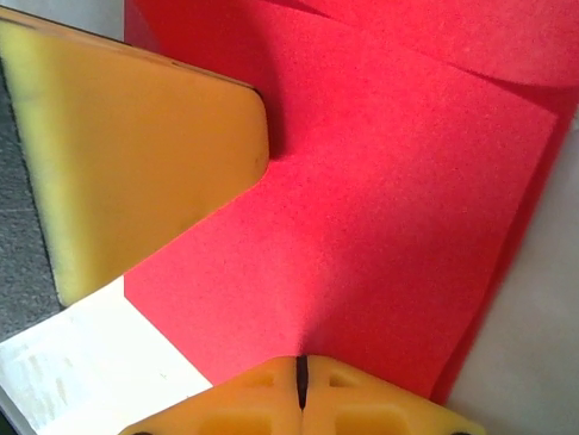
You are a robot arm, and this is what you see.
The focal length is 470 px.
Measured in 3D, the distance from point (213, 203) to point (387, 390) is 4.1 centimeters.
From the camera's viewpoint, the farther of point (228, 23) and point (518, 299) is point (228, 23).
The vector from point (293, 265) to point (518, 299) has a length of 4.1 centimeters.
The Euclidean distance from point (228, 23) to point (454, 322) measures 6.3 centimeters.
